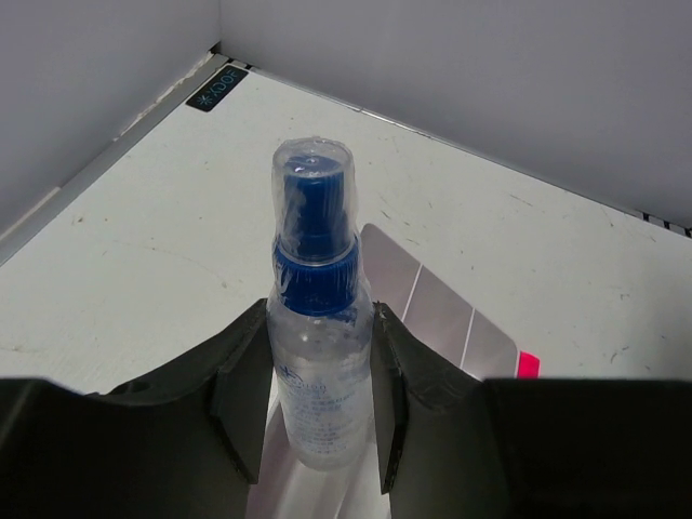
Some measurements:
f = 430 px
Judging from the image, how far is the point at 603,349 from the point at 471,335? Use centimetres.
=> ~18.1 cm
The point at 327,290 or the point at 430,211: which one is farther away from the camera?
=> the point at 430,211
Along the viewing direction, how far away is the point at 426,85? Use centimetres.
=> ~58.3 cm
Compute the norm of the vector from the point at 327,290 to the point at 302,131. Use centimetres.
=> ~46.4 cm
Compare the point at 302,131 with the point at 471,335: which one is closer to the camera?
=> the point at 471,335
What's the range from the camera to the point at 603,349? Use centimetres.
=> ~42.3 cm
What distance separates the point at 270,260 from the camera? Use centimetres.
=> ~41.9 cm
